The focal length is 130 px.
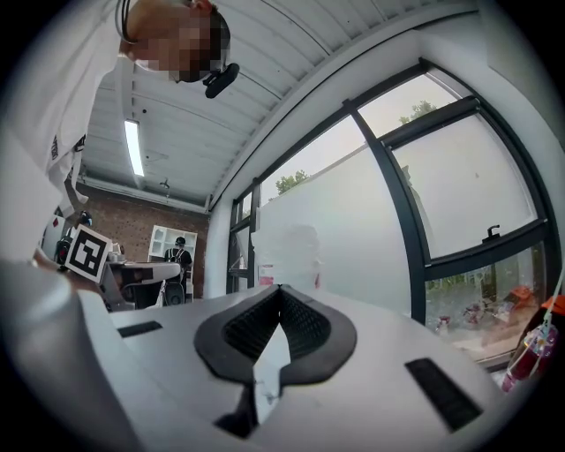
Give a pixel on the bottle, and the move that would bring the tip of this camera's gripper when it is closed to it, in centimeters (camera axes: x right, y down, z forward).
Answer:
(287, 257), offset (2.6, 6.6, 33.1)

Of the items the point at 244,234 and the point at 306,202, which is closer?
the point at 306,202

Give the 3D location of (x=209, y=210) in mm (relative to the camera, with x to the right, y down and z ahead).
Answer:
(-1971, -315, 3378)

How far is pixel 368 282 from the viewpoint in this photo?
0.714 m

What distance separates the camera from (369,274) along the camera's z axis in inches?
28.47

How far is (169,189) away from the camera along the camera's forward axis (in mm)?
2629

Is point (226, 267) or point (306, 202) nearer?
point (306, 202)

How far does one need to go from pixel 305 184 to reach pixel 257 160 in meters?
0.911

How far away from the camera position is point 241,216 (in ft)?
8.740

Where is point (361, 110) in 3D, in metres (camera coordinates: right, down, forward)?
(0.741, -1.034, 0.908)

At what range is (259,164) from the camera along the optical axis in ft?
6.160

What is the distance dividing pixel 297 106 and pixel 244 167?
116.6 centimetres

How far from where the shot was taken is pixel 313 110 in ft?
3.634

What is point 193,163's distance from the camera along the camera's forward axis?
2047 mm

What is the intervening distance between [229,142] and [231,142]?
40 mm

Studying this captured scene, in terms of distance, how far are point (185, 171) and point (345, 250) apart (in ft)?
9.637

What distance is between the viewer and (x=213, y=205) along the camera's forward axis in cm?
317.5

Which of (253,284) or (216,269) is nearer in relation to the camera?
(253,284)
